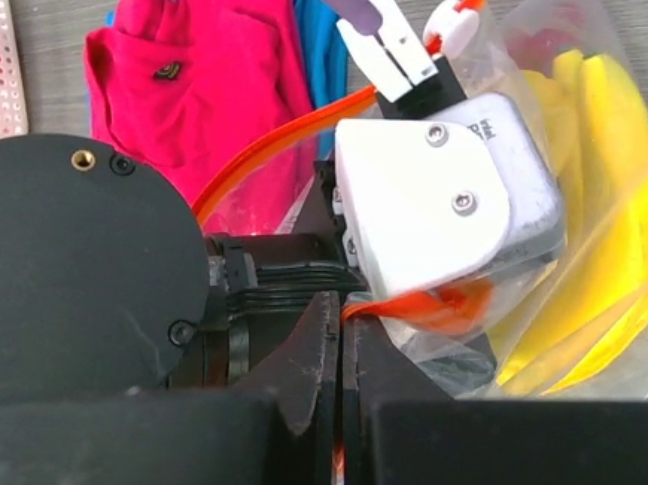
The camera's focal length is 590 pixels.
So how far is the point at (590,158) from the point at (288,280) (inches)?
around 7 inches
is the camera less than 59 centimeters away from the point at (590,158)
yes
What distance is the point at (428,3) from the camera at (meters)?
around 0.36 meters
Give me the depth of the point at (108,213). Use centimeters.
around 12 centimeters
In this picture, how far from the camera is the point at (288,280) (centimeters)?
around 19 centimeters
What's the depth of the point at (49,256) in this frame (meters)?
around 0.11 meters
